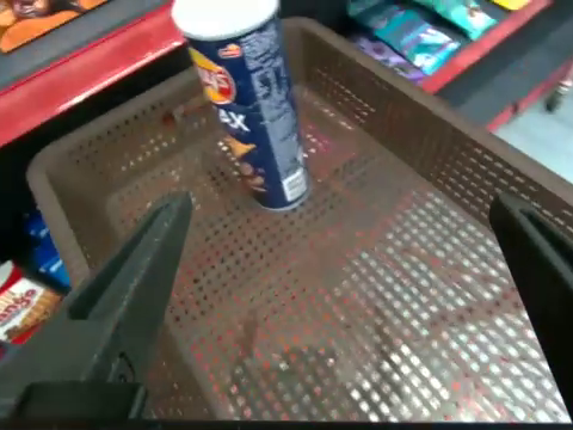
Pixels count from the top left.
Measured from the camera, the white lid at pixel (226, 18) is 25.9 cm away.
The depth at the surface at (105, 121) is 43.3 cm.
Between the surface at (251, 268) and the surface at (490, 362), the one lying at greater depth is the surface at (251, 268).
In camera coordinates, the surface at (276, 210) has a depth of 43.2 cm.
The image puts the surface at (314, 123) at a depth of 49.0 cm.
Seen from the camera, the surface at (448, 247) lies at a depth of 38.4 cm.
